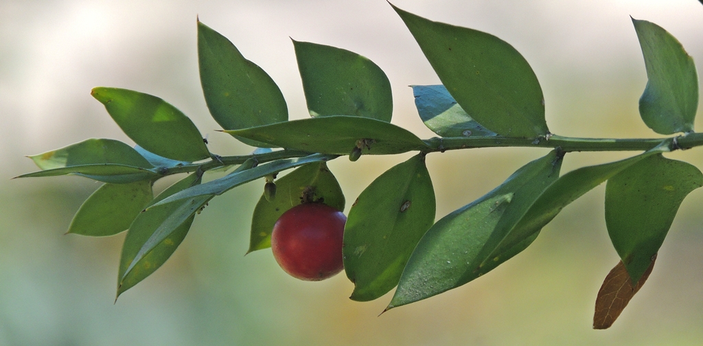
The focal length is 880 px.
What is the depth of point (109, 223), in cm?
14.0
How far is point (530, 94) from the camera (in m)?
0.119
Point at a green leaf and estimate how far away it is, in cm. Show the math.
Pixel: (336, 135)
Opposite edges: (226, 131), (423, 142)
Apparent span = √((423 − 226)² + (142 − 131)²) = 197 px
Actual span ≈ 2.5 cm
Depth = focal length × actual span / apparent span = 880 × 2.5 / 197 = 11.2 cm
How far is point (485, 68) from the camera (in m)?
0.115
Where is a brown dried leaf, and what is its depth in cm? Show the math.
Pixel: (616, 294)
Opposite edges: (593, 328), (655, 254)
Apparent span = √((655 − 593)² + (328 − 254)²) = 97 px
Actual span ≈ 1.4 cm
Depth = focal length × actual span / apparent span = 880 × 1.4 / 97 = 12.7 cm
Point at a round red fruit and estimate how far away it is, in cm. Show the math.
Pixel: (309, 241)
Opposite edges: (303, 279), (314, 203)
Apparent span = √((314 − 303)² + (279 − 203)²) = 77 px
Actual span ≈ 1.2 cm
Depth = focal length × actual span / apparent span = 880 × 1.2 / 77 = 13.7 cm
